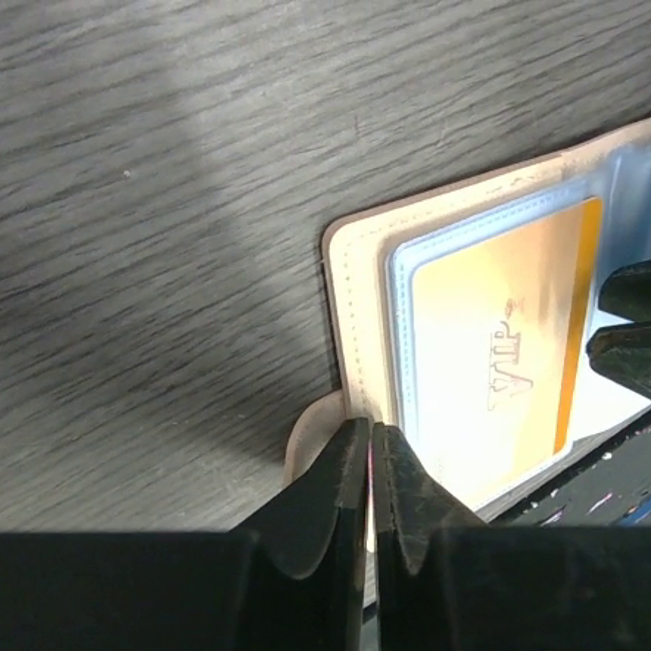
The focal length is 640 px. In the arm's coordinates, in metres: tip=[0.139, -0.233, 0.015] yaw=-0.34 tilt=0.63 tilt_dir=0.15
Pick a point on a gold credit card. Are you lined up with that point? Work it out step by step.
Gold credit card: at (501, 293)
Where the gripper would land if lowered vertically: (353, 422)
Error right in the image ≈ 0.037 m
Error up in the image ≈ 0.027 m
Image right, in the arm's axes = (cos(yaw), sin(yaw)) = (cos(-0.34), sin(-0.34)) = (0.943, -0.333)
Image up, in the arm's axes = (-sin(yaw), cos(yaw)) = (0.333, 0.943)
Move = error right * image right + error up * image up = 0.037 * (0.943, -0.333) + 0.027 * (0.333, 0.943) = (0.044, 0.013) m
Target = tip + move = (0.139, -0.233) + (0.044, 0.013) = (0.183, -0.220) m
Distance to move = sqrt(0.044^2 + 0.013^2) = 0.046 m
Lined up (within 0.02 m)? 0.046 >= 0.02, so no
